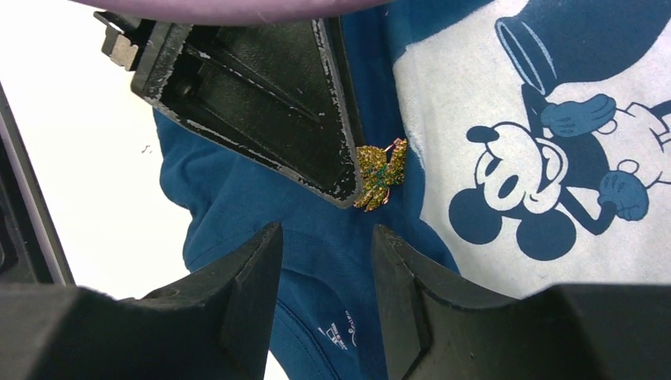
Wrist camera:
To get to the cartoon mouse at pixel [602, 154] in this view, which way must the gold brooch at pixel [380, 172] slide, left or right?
right
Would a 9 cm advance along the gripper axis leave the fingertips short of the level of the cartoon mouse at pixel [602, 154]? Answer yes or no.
no
